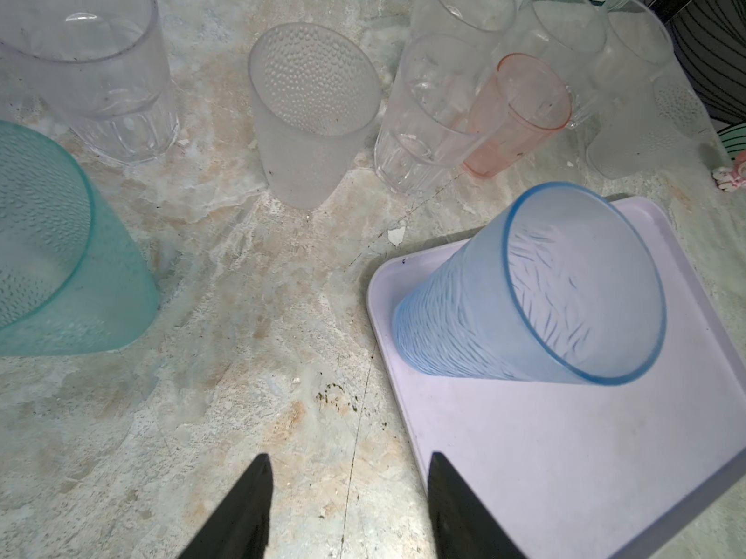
If this photo were rotated 180 degrees, would the frosted tumbler @ (507, 284) end up right of centre? no
If the gripper pushed the frosted tumbler @ (507, 284) sideways away from itself, which way would the frosted tumbler @ (507, 284) slide, left or right, from the camera's view? right
Which image direction, left or right, takes a centred tool toward the lilac tray @ (594, 468)? right
